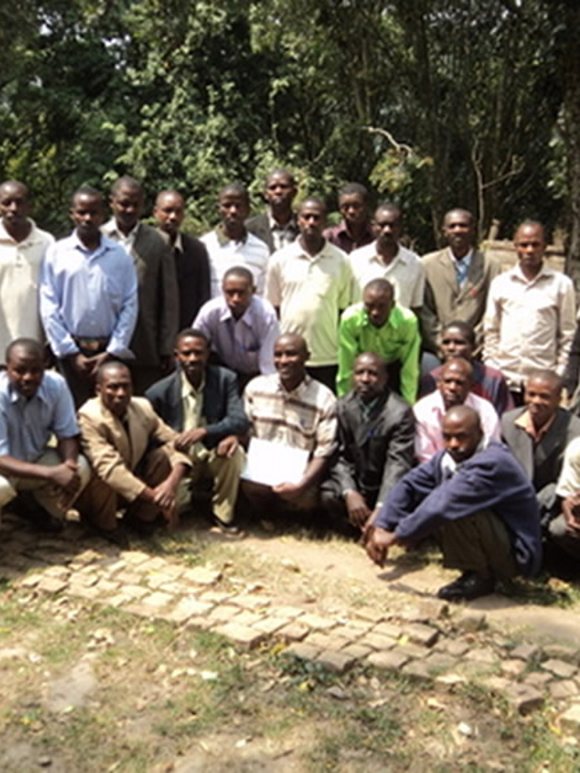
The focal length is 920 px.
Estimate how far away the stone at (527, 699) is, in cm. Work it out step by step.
Edge pixels: (505, 698), (545, 699)
Real size ≈ 16.5 cm
Size in pixels = √((545 − 505)² + (699 − 698)²) = 40 px
Distance = focal length × real size / size in pixels = 920 × 16.5 / 40 = 379.5 cm
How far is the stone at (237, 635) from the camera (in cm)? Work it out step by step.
Edge pixels: (216, 627), (263, 640)
Real size ≈ 22.7 cm
Size in pixels = √((263 − 216)² + (640 − 627)²) = 49 px
Distance = focal length × real size / size in pixels = 920 × 22.7 / 49 = 426.2 cm
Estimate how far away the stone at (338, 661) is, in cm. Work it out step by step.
Edge pixels: (316, 658), (354, 664)
Real size ≈ 17.4 cm
Size in pixels = √((354 − 316)² + (664 − 658)²) = 38 px
Distance = focal length × real size / size in pixels = 920 × 17.4 / 38 = 421.3 cm
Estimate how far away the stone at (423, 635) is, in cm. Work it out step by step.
Edge pixels: (401, 626), (438, 637)
Real size ≈ 18.8 cm
Size in pixels = √((438 − 401)² + (637 − 626)²) = 39 px
Distance = focal length × real size / size in pixels = 920 × 18.8 / 39 = 443.5 cm
